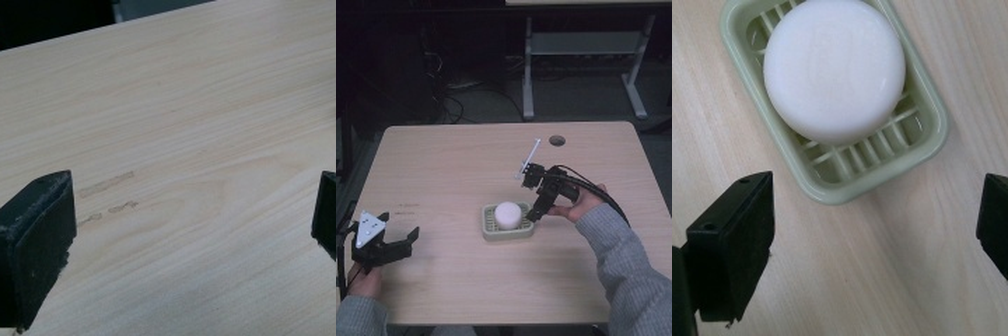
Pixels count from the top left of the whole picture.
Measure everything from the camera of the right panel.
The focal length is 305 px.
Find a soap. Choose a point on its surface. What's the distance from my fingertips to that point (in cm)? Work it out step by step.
Where the fingertips would meet: pixel (870, 190), depth ≈ 11.2 cm
Soap: pixel (834, 67), depth ≈ 13.1 cm
Ahead = object depth − fingertip depth = 13.1 − 11.2 = 1.9 cm
Right of the fingertips ≈ -1.4 cm
Down from the fingertips ≈ -5.2 cm
Total distance = √(ahead² + right² + down²) = √(1.9² + (-1.4)² + (-5.2)²) = 5.7 cm
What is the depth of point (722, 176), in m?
0.18
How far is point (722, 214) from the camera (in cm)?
7.1
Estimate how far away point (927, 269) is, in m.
0.18
